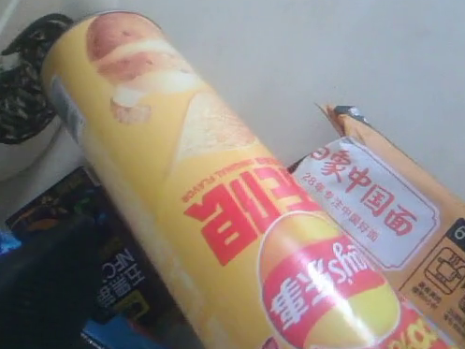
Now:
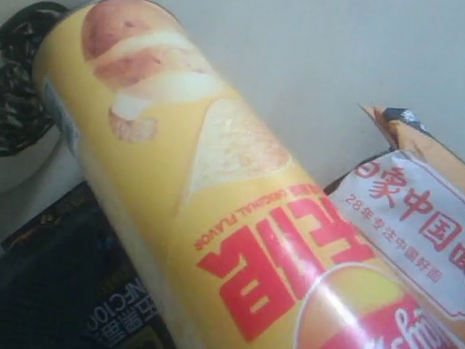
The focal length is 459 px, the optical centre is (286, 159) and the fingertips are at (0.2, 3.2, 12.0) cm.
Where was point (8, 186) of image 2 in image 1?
[9, 174]
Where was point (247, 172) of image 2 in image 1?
[222, 146]
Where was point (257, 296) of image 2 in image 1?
[230, 233]
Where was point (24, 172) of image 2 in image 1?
[25, 161]
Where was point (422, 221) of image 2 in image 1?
[363, 192]
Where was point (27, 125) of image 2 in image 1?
[32, 118]
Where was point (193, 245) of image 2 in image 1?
[180, 199]
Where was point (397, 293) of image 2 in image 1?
[336, 233]
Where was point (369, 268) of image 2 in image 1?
[315, 216]
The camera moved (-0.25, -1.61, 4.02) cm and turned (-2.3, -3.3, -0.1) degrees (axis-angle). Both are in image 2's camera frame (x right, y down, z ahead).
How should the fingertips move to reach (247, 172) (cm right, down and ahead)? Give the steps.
Match in image 1: (222, 146)
Lens distortion: small
With the camera's turn undone = (222, 146) rotated by (2.3, 3.3, 0.1) degrees = (249, 128)
Parallax in y = 128 - 172 = -44 px
Pixels from centre = 128 - 159 = -31 px
Depth = (focal length * move down - pixels from centre * move ahead) / parallax = (459 * (-1.61) - (-31) * 4.02) / (-44) = (-738.99 - (-124.62)) / (-44) = -614.37 / (-44) = 14.0 cm
Right of the camera = (x - centre x) * depth / focal length = (247 - 286) * 14.0 / 459 = -1.2 cm
Down from the camera = (y - centre y) * depth / focal length = (172 - 159) * 14.0 / 459 = 0.4 cm
Offset = (right, down, depth) - fingertips = (-1.2, 0.4, 14.0) - (0.2, 3.2, 12.0) = (-1.4, -2.8, 2.0) cm
Would closing now pinch that exact spot? no
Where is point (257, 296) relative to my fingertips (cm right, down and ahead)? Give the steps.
Match in image 1: (230, 233)
Lens distortion: small
With the camera's turn undone = (230, 233) rotated by (2.3, 3.3, 0.1) degrees = (257, 214)
Parallax in y = 214 - 296 = -82 px
Pixels from centre = 214 - 159 = 55 px
Depth = (focal length * move down - pixels from centre * move ahead) / parallax = (459 * (-1.61) - 55 * 4.02) / (-82) = (-738.99 - 221.1) / (-82) = -960.09 / (-82) = 11.7 cm
Right of the camera = (x - centre x) * depth / focal length = (257 - 286) * 11.7 / 459 = -0.7 cm
Down from the camera = (y - centre y) * depth / focal length = (296 - 159) * 11.7 / 459 = 3.5 cm
Offset = (right, down, depth) - fingertips = (-0.7, 3.5, 11.7) - (0.2, 3.2, 12.0) = (-0.9, 0.3, -0.3) cm
Would closing now pinch that exact spot? yes
